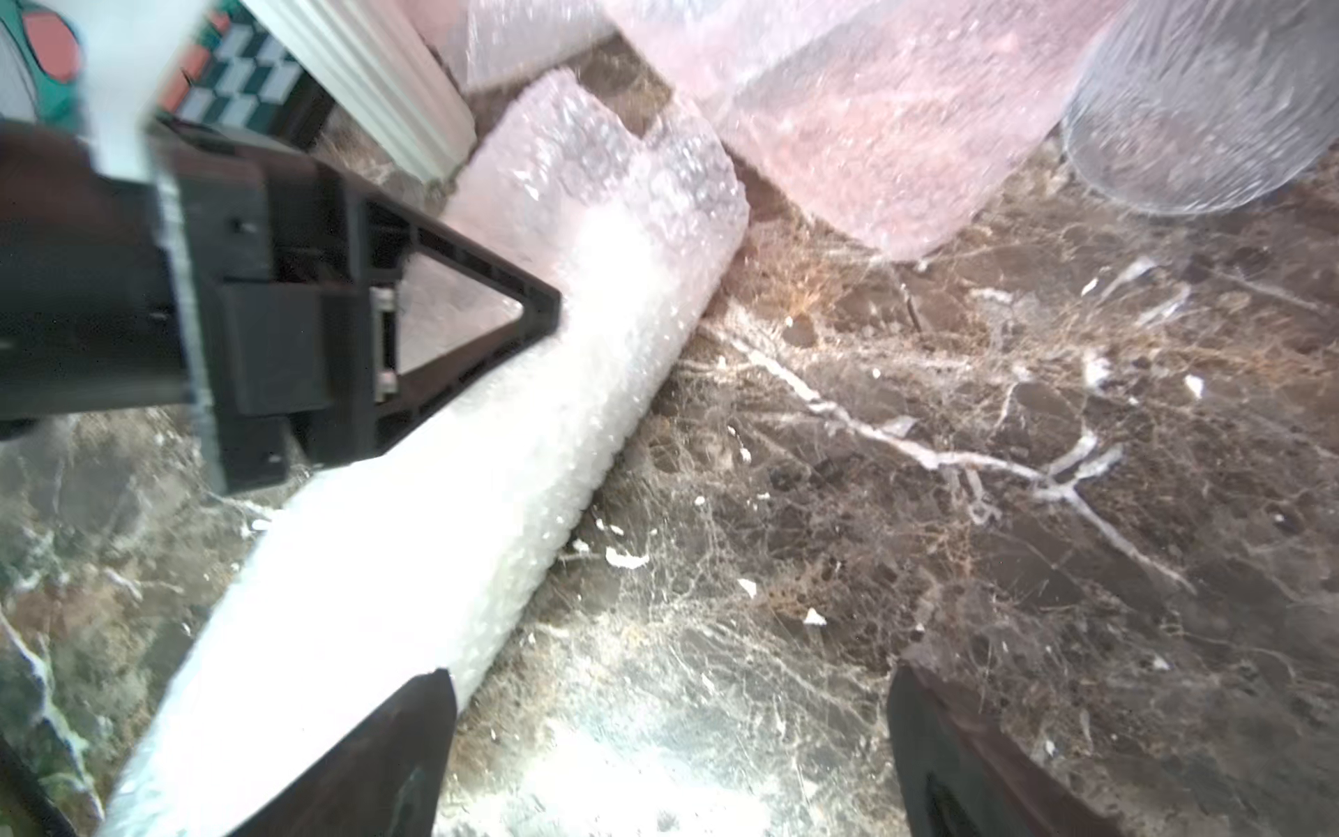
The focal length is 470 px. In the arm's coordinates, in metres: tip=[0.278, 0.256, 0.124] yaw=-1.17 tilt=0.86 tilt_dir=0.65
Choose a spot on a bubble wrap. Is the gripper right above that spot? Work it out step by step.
Bubble wrap: at (509, 39)
Spot straight below the gripper: (739, 656)
Error right in the picture: about -0.116 m
Error up in the picture: about 0.322 m
Picture right, in the arm's axes = (cos(yaw), sin(yaw)) = (cos(-1.17), sin(-1.17)) = (0.390, -0.921)
Picture up, in the arm's axes = (-sin(yaw), cos(yaw)) = (0.921, 0.390)
Move = error right * picture right + error up * picture up = -0.116 * (0.390, -0.921) + 0.322 * (0.921, 0.390) = (0.251, 0.232) m
Goal = tip + move = (0.278, 0.256) + (0.251, 0.232) = (0.529, 0.488) m
Length of the move = sqrt(0.251^2 + 0.232^2) = 0.342 m
Lined up (within 0.02 m)? 0.342 >= 0.02, so no
